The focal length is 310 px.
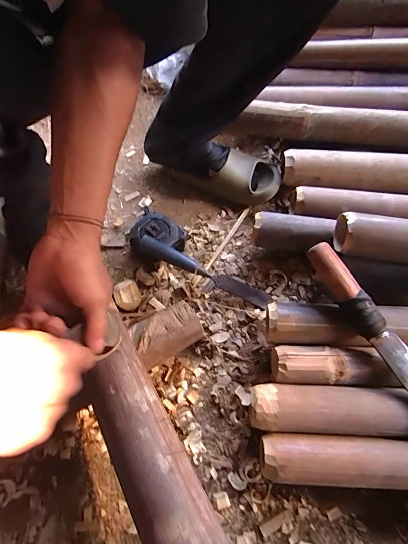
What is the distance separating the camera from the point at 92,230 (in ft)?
1.004

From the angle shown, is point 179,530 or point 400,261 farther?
point 400,261

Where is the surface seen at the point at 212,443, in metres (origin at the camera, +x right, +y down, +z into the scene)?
(0.011, 0.228, 0.417)

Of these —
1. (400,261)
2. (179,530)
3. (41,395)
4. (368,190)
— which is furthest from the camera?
(368,190)

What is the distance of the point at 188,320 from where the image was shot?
0.445 metres

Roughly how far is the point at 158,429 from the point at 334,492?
234 mm

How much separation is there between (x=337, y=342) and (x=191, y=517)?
26.0cm

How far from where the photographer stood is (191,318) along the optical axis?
1.463ft

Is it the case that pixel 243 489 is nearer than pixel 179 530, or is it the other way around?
pixel 179 530

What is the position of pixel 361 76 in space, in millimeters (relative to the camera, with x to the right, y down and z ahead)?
(340, -422, 674)

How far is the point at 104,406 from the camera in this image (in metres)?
0.335

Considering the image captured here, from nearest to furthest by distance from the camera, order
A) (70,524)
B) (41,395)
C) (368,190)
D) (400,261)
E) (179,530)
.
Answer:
1. (41,395)
2. (179,530)
3. (70,524)
4. (400,261)
5. (368,190)

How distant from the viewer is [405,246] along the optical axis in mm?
421

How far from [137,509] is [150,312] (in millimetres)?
262

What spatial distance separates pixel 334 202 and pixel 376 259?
0.394 feet

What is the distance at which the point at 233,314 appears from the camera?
19.75 inches

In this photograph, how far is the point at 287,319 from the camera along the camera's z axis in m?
0.421

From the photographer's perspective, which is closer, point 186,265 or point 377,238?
point 377,238

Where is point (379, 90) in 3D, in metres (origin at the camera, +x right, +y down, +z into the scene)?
(0.371, -0.385, 0.663)

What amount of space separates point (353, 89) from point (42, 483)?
877mm

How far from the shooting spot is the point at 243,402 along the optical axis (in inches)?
16.82

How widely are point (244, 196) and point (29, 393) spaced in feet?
1.559

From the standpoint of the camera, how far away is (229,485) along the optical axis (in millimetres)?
388
